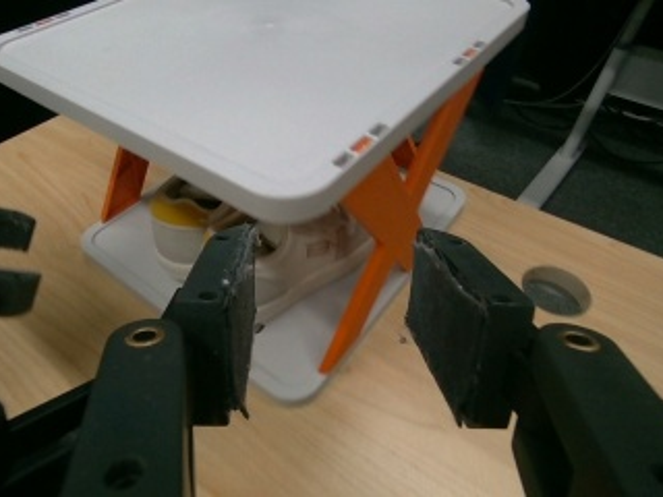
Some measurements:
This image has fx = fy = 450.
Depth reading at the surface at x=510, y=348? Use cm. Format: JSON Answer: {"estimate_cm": 7.9}
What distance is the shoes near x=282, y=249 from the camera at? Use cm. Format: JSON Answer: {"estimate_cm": 28.5}
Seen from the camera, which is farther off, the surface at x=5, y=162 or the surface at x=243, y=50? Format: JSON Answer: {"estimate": "surface at x=5, y=162"}
